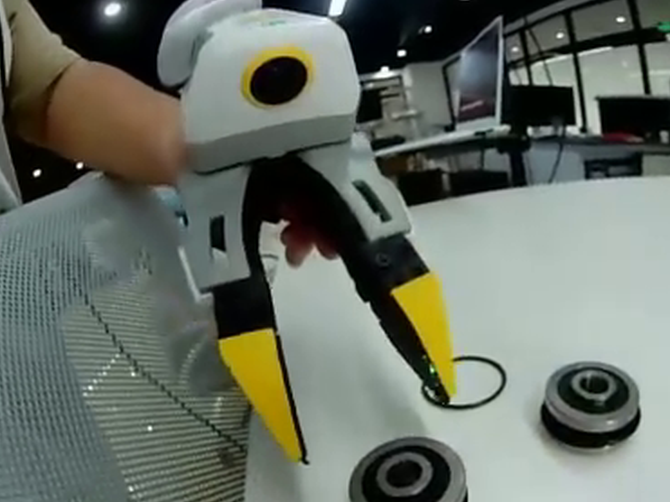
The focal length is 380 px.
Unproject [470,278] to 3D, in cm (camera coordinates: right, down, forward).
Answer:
(10.8, 2.1, 29.2)

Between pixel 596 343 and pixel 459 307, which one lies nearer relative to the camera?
pixel 596 343

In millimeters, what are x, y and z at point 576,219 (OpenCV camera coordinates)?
(281, -52, 390)

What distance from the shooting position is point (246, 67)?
13.6cm

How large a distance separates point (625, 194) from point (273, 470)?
0.629m

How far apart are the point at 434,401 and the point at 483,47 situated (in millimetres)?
813

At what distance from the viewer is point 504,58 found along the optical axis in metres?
0.623

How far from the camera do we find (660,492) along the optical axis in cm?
7.8

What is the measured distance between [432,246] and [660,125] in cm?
267.5

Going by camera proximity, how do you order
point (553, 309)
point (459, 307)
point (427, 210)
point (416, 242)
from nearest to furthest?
1. point (553, 309)
2. point (459, 307)
3. point (416, 242)
4. point (427, 210)

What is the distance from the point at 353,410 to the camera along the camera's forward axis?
0.587ft

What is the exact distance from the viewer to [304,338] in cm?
26.8

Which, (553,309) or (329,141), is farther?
(553,309)

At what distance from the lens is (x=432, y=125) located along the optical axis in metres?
4.501

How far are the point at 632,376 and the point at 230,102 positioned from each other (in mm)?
222

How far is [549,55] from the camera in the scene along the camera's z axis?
3.438 meters

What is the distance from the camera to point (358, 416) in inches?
6.83

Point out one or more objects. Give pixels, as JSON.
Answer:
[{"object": "loose rubber ring", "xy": [466, 407]}]
